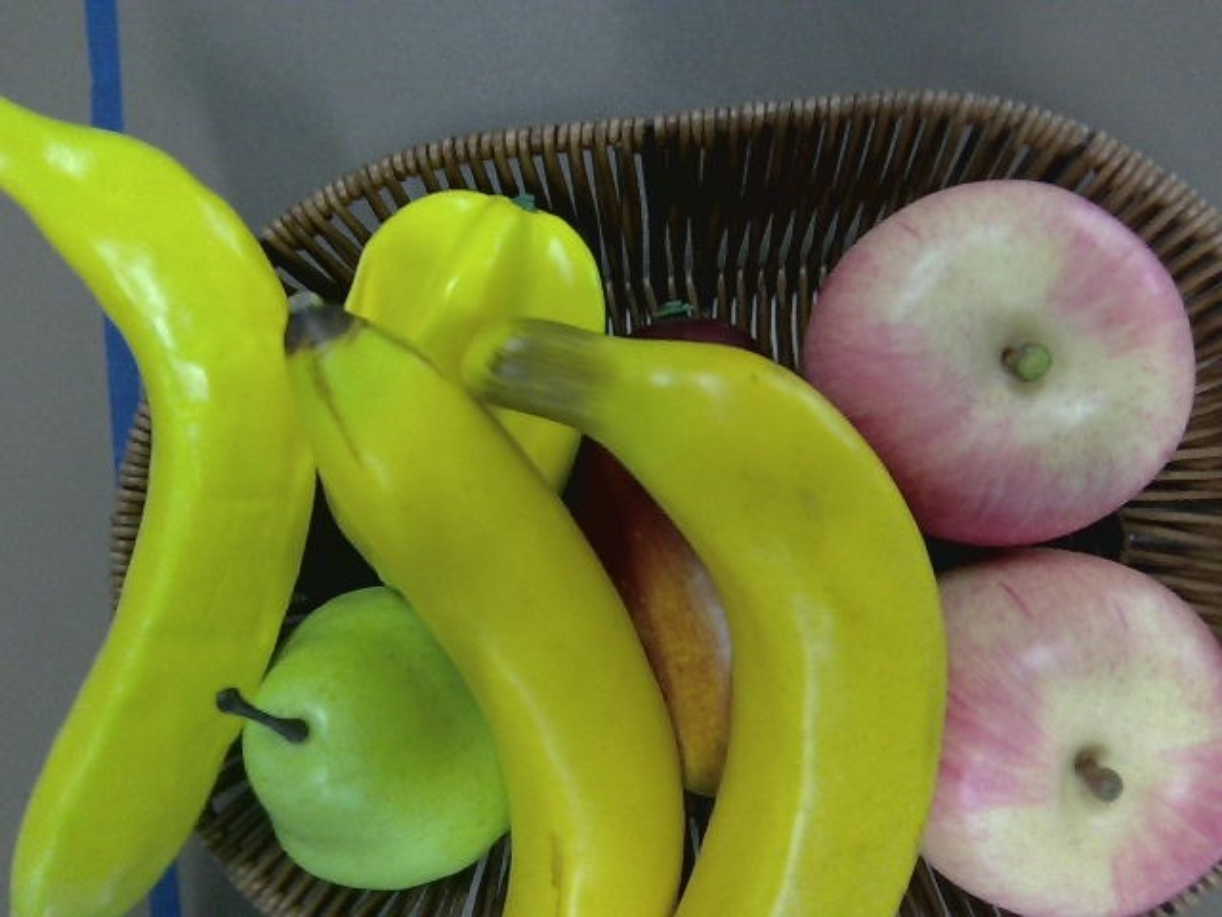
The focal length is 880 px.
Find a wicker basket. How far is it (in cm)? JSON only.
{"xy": [800, 174], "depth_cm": 22.9}
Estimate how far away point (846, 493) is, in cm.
15.8
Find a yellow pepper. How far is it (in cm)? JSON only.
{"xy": [478, 289], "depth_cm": 19.2}
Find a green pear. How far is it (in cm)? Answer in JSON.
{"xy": [371, 776], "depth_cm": 18.8}
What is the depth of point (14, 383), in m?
0.275
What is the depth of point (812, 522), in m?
0.157
